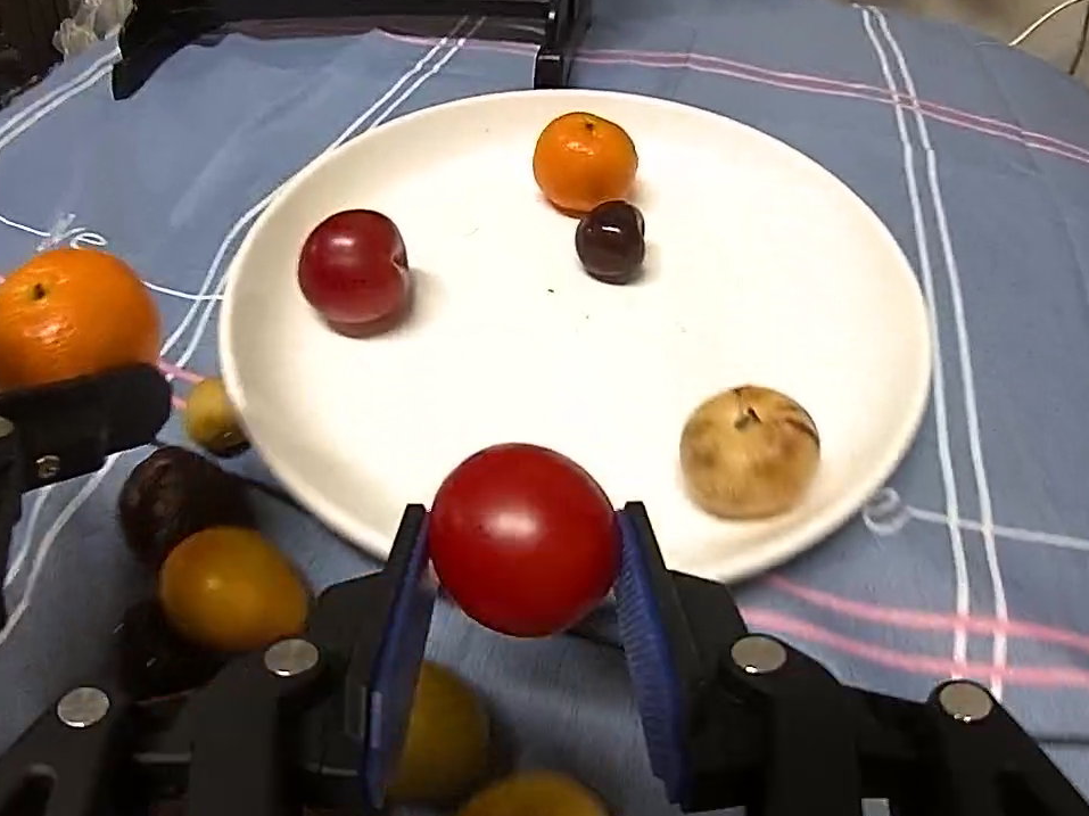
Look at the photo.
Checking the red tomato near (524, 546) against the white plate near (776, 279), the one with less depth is the red tomato.
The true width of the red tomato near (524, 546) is 0.029 m.
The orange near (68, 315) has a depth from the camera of 0.122 m.
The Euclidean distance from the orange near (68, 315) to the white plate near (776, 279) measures 0.244 m.
